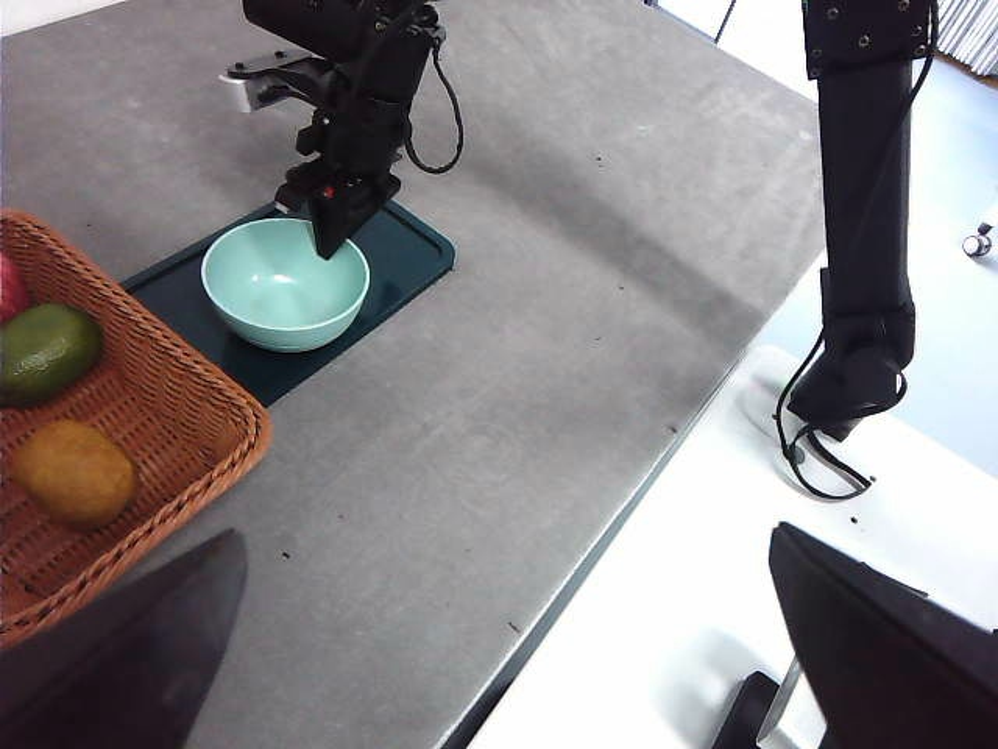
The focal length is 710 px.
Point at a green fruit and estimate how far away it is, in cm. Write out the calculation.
Position in the image: (47, 350)
Opposite edges: (52, 303), (52, 398)
Apparent size = 398 - 303 = 95 px
Physical size: about 6.4 cm
Distance from the camera = focal length * physical size / apparent size = 710 * 6.4 / 95 = 47.8 cm
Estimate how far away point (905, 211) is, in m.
0.482
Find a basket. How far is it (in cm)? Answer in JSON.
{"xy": [189, 443], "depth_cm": 49.6}
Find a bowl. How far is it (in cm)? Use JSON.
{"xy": [286, 283], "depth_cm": 59.9}
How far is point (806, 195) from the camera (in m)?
0.845
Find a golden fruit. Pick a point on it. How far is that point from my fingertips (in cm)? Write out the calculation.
Where the fingertips would meet: at (516, 545), depth: about 12.3 cm
Golden fruit: at (69, 473), depth: about 42.3 cm
Forward = object depth - fingertip depth = 42.3 - 12.3 = 30.0 cm
Right of the fingertips: about -26.3 cm
Down from the fingertips: about 2.9 cm
Straight-line distance = sqrt(forward^2 + right^2 + down^2) = sqrt(30.0^2 + (-26.3)^2 + 2.9^2) = 40.0 cm
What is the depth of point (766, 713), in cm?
44.9
